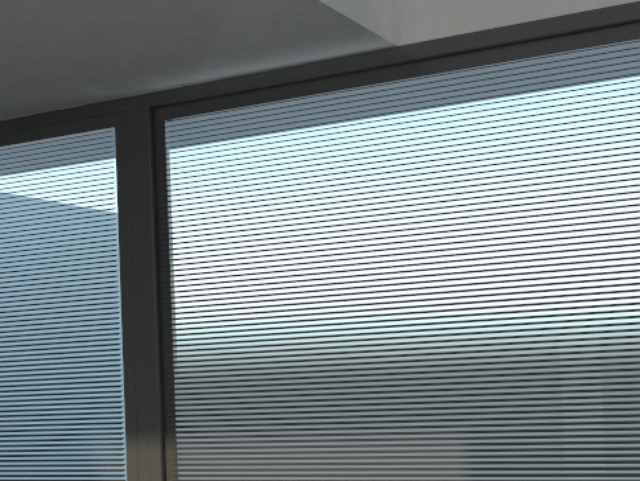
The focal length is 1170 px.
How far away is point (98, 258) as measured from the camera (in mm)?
4202

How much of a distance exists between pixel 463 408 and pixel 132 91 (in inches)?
63.6

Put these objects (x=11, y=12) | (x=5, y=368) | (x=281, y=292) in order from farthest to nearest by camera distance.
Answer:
1. (x=5, y=368)
2. (x=281, y=292)
3. (x=11, y=12)

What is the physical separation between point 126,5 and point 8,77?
82 centimetres

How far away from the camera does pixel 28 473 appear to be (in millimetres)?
4267

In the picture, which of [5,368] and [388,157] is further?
[5,368]

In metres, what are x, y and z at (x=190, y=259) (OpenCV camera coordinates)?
(-0.44, 0.07, 4.03)

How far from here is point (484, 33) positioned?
11.7ft

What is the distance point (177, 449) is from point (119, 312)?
0.54m

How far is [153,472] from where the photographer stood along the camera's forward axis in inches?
157

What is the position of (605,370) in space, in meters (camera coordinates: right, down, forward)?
(0.81, 0.37, 3.31)

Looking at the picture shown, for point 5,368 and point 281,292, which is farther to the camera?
point 5,368

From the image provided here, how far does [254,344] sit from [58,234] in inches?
36.1

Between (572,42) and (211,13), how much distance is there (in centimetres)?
105

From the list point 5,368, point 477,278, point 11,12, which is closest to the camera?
point 11,12

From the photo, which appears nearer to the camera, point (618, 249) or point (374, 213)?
point (618, 249)

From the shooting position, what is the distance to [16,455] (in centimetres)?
429

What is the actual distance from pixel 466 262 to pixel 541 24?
2.39ft

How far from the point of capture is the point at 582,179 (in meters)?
3.39

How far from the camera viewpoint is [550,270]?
342 cm

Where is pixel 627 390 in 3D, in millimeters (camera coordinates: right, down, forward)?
(864, 421, 3265)

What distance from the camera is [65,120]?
169 inches

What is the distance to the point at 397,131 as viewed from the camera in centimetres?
371
